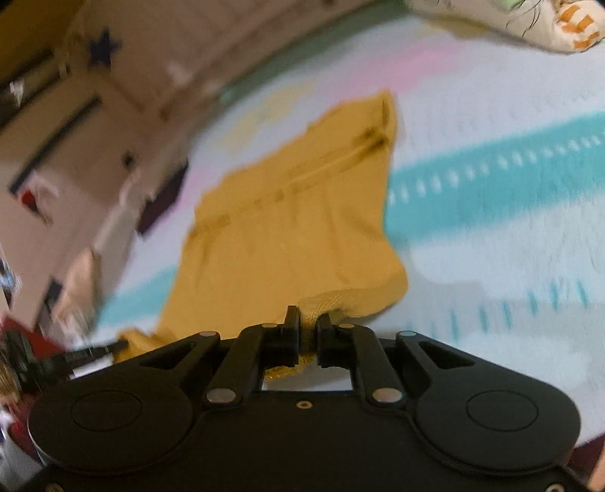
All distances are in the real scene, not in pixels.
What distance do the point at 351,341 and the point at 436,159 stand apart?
227 mm

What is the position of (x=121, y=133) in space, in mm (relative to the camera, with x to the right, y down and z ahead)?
(-911, -573, 1084)

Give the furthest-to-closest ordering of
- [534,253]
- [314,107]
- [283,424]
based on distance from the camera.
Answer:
1. [314,107]
2. [534,253]
3. [283,424]

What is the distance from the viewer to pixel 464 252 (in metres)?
0.183

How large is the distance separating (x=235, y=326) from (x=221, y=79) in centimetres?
118.5

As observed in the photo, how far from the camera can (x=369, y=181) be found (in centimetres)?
28.2

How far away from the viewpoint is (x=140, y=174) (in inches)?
37.58

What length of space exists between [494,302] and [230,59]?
1280 mm

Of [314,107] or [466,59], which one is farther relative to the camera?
[314,107]

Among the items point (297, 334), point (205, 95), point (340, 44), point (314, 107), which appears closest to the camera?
point (297, 334)

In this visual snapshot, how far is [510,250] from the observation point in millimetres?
160

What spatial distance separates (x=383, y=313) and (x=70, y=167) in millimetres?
1304

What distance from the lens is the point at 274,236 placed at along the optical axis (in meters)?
0.329

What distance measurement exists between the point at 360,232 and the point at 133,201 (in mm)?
882

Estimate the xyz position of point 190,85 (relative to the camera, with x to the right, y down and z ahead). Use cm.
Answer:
(-54.6, -77.0, 108.2)

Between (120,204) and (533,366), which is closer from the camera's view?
(533,366)

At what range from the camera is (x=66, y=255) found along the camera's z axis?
78.2 cm

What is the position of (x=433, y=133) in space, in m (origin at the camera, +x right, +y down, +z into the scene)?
(0.139, -0.127, 0.268)

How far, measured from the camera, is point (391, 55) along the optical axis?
0.449 metres

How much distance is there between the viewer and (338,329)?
3.92 inches

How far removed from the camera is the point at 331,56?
0.657 metres

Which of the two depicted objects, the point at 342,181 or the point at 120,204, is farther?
the point at 120,204

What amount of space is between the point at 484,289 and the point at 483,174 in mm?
108
